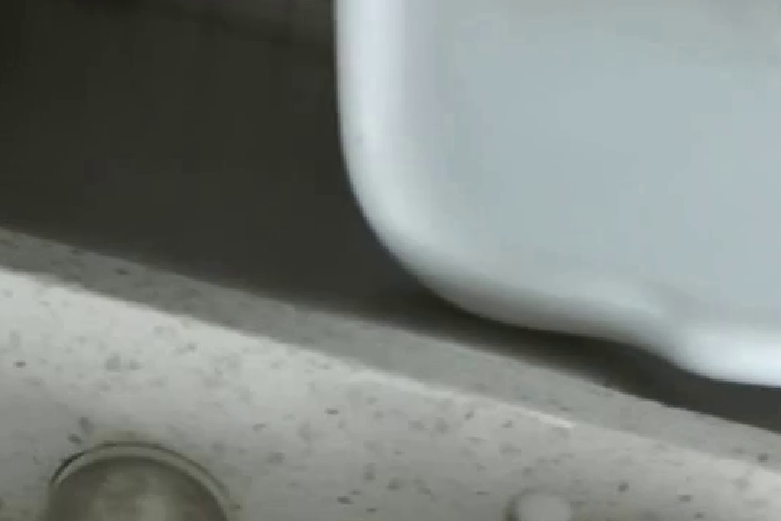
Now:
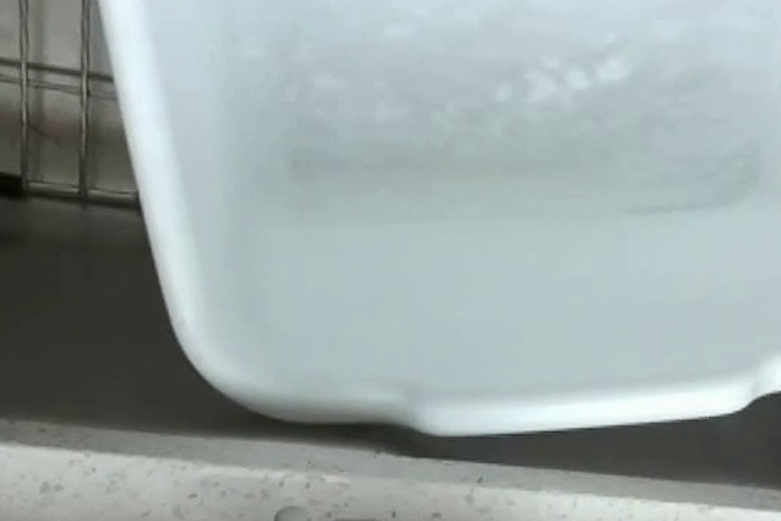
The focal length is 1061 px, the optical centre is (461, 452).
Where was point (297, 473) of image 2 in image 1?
[496, 404]
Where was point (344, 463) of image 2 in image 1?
[566, 399]
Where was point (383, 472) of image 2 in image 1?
[624, 423]
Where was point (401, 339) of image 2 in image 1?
[660, 222]
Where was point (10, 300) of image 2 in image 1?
[99, 78]
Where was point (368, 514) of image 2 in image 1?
[585, 481]
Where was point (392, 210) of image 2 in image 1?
[634, 42]
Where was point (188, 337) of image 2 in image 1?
[361, 165]
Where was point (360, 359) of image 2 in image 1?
[603, 243]
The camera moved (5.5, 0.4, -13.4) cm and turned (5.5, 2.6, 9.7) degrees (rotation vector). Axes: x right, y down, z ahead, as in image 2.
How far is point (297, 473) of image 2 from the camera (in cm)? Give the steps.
Match in image 1: (496, 404)
Lens distortion: small
With the camera's turn undone = (496, 404) rotated by (-5.5, -2.6, -9.7) degrees = (448, 504)
Shift in x = 448 - 297 = 151 px
Pixels from centre = 448 - 461 = -13 px
Depth = (focal length × move right - pixels from centre × move ahead) / shift = (1061 × 5.5 - (-13) × (-13.4)) / 151 = (5835.5 - 174.2) / 151 = 5661.3 / 151 = 37.5 cm
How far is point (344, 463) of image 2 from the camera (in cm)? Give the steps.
Match in image 1: (566, 399)
Lens distortion: small
With the camera's turn undone = (566, 399) rotated by (-5.5, -2.6, -9.7) degrees = (516, 488)
Shift in x = 516 - 344 = 172 px
Pixels from centre = 516 - 461 = 55 px
Depth = (focal length × move right - pixels from centre × move ahead) / shift = (1061 × 5.5 - 55 × (-13.4)) / 172 = (5835.5 - (-737)) / 172 = 6572.5 / 172 = 38.2 cm
